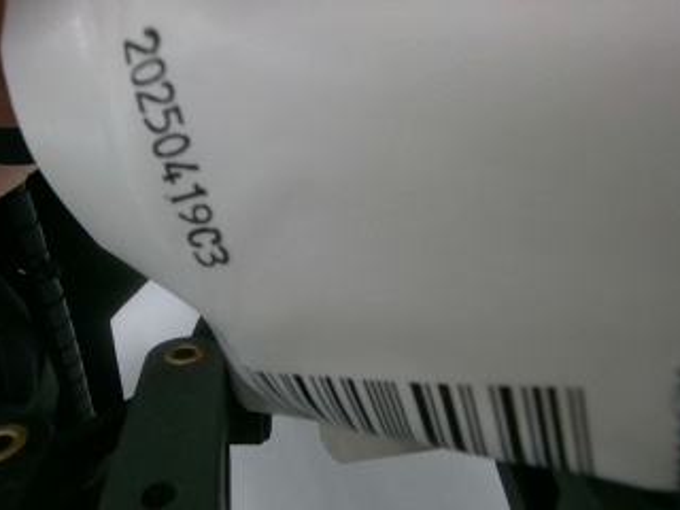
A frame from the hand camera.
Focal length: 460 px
[request] Which is the more distant of point x=160, y=302 and point x=292, y=472?
[reply] Point x=160, y=302
[request] How far away does point x=434, y=489 sit from the point where this was shot?
[reply] 167 mm
[request] What's the range from the camera to point x=249, y=455?
[reply] 220 mm
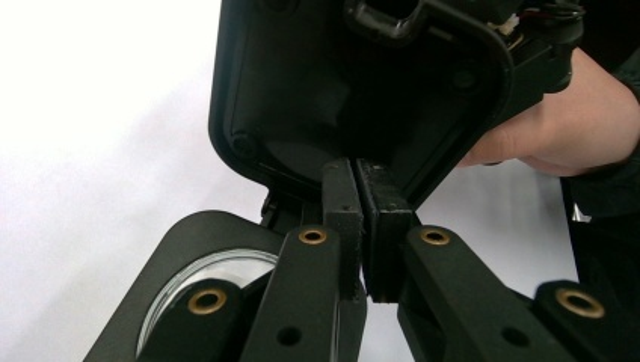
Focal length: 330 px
[request] Which is the more distant of point x=230, y=227 and the black lid at pixel x=340, y=83?
[reply] Point x=230, y=227
[request] How far away does the white counter at pixel x=97, y=128 sit from the point where this was shot?
[reply] 210 mm
[request] What's the range from the camera to point x=264, y=74?
[reply] 91 mm
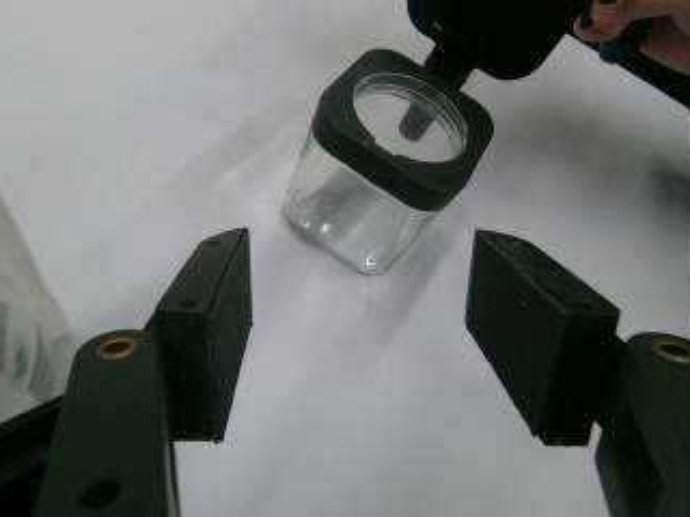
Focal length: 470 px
[request] Which is the more distant of the jar at pixel x=382, y=166 and point x=410, y=266?
[reply] Point x=410, y=266
[request] How far away does the lid at pixel x=492, y=33 sit from the point where this was shot?
[reply] 225 mm
[request] What's the range from the camera to point x=559, y=367?
[reply] 77 mm
